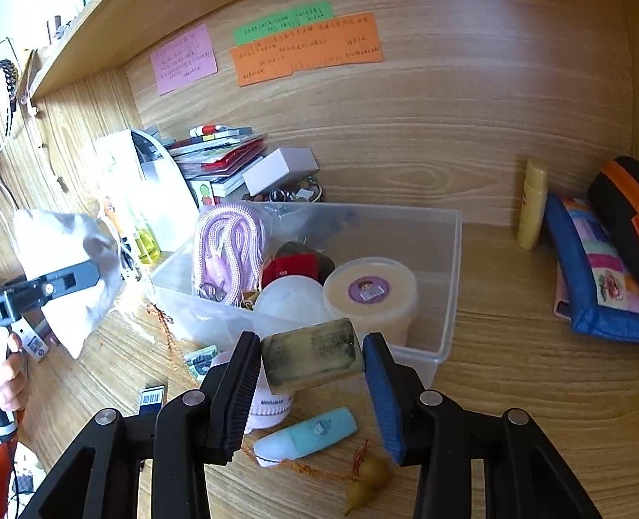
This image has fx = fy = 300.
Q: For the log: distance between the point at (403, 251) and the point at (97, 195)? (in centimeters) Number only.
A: 51
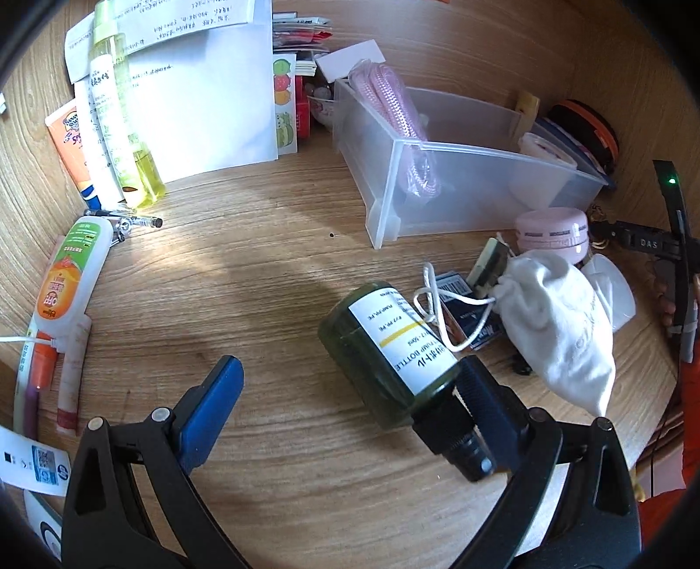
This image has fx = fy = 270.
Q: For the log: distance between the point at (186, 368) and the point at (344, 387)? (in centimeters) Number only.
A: 9
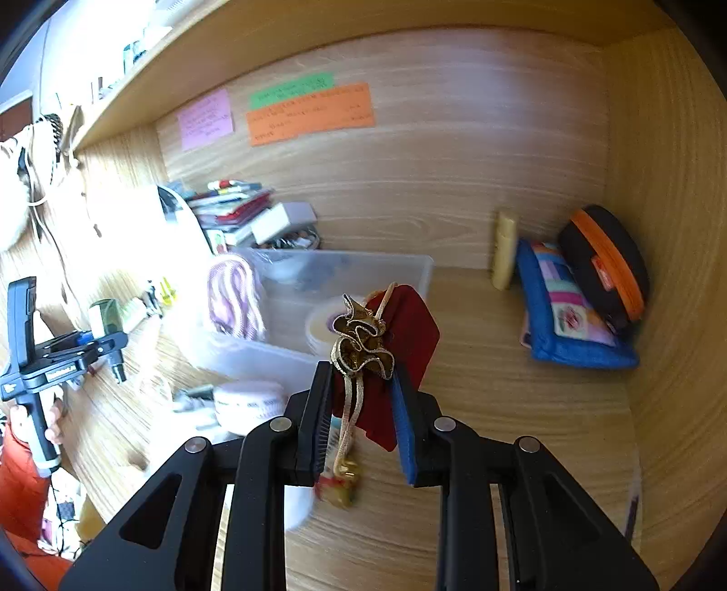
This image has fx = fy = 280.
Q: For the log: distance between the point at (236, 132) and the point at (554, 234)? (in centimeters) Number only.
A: 52
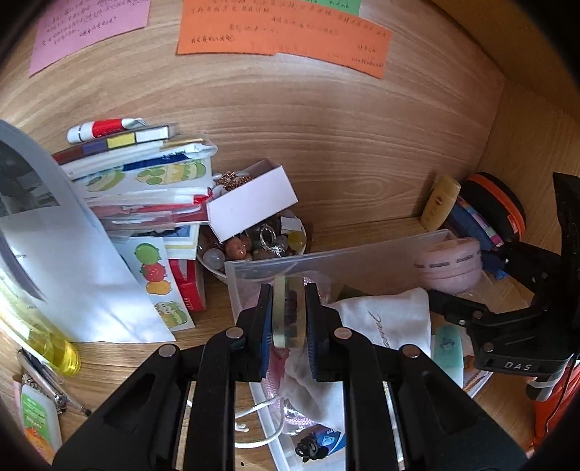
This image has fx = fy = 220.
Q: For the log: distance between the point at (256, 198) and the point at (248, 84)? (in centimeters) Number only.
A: 11
